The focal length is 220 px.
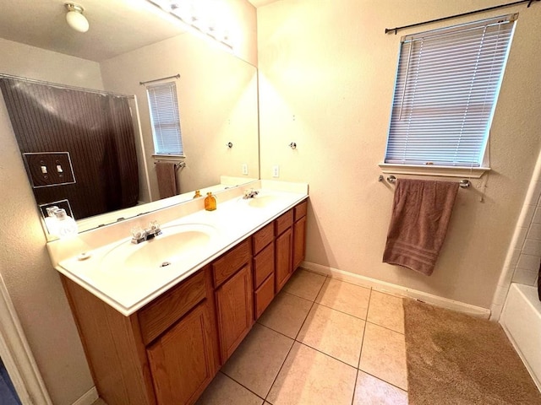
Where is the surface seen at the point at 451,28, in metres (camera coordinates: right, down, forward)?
(1.11, -1.07, 1.34)

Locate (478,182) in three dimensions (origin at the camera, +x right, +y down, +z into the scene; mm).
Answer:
(1382, -132, 1466)

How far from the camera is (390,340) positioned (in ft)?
4.91

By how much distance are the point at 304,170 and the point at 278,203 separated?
0.45 meters

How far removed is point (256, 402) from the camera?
1.16 m

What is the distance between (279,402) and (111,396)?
0.83m

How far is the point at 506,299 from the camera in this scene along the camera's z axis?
5.10 feet

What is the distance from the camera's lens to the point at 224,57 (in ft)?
5.63

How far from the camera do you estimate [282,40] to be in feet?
5.97

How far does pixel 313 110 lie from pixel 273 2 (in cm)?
90

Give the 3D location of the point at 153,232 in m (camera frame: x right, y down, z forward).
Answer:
(-0.62, 0.16, 1.17)

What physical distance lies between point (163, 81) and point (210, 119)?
1.48 feet

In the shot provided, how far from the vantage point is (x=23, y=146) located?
2.79 feet

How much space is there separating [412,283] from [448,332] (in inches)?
15.2

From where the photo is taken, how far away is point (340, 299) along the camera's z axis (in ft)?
6.17

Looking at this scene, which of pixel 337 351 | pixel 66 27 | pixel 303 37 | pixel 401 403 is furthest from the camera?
pixel 303 37

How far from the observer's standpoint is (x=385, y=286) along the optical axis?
195cm

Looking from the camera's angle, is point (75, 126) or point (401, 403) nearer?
point (75, 126)

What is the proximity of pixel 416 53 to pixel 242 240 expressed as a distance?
5.46ft

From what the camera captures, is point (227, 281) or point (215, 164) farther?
point (215, 164)

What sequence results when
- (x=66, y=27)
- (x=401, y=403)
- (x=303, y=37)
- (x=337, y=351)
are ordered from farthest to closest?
(x=303, y=37) > (x=337, y=351) > (x=401, y=403) > (x=66, y=27)

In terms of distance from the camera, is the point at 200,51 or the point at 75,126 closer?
the point at 75,126

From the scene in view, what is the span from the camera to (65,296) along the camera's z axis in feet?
3.35
